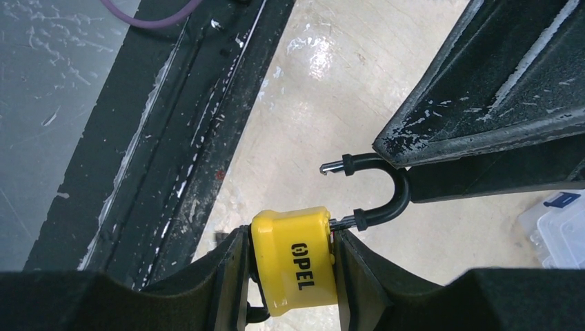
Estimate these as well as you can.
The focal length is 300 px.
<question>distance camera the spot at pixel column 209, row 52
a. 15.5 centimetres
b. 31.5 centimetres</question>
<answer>b.</answer>
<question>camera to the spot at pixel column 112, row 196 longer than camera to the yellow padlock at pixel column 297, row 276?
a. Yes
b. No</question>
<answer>a.</answer>
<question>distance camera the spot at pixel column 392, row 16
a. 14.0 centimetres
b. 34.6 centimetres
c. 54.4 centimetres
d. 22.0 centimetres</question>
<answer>b.</answer>
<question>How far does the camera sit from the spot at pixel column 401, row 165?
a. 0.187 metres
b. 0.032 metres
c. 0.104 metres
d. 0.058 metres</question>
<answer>c.</answer>
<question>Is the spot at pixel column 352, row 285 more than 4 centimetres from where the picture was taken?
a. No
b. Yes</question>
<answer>b.</answer>
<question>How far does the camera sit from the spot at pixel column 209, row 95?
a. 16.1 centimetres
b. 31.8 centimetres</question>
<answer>b.</answer>
